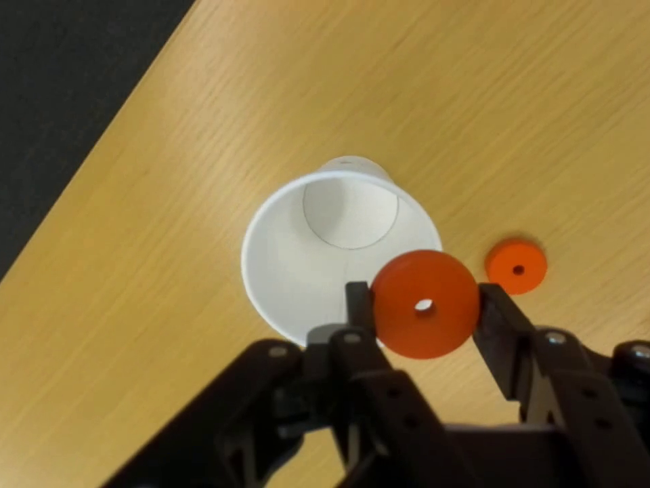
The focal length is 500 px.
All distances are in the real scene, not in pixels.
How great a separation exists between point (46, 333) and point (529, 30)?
1.287 ft

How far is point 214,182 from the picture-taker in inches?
12.82

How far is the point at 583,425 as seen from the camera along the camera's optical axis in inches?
3.40

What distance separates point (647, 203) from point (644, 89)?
69mm

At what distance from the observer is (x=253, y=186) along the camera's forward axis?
0.324 meters

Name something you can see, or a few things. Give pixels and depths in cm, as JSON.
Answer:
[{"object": "orange block", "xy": [401, 306], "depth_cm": 16.1}, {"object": "white cup", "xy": [320, 265], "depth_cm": 30.5}]

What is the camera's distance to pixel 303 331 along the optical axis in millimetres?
236

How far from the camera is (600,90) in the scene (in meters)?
0.280

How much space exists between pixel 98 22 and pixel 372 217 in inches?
38.84

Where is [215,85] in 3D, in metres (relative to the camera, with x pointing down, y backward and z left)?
(-0.096, -0.302, 0.066)

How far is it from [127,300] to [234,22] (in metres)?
0.208

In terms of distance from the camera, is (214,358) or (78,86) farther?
(78,86)

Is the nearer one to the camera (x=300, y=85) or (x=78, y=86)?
(x=300, y=85)

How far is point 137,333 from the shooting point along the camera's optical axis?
378 mm

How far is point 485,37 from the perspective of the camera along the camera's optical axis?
0.906 ft

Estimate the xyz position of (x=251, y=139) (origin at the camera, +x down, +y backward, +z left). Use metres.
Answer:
(-0.066, -0.312, 0.046)

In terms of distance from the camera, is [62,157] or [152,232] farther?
[62,157]

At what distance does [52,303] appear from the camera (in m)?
0.373
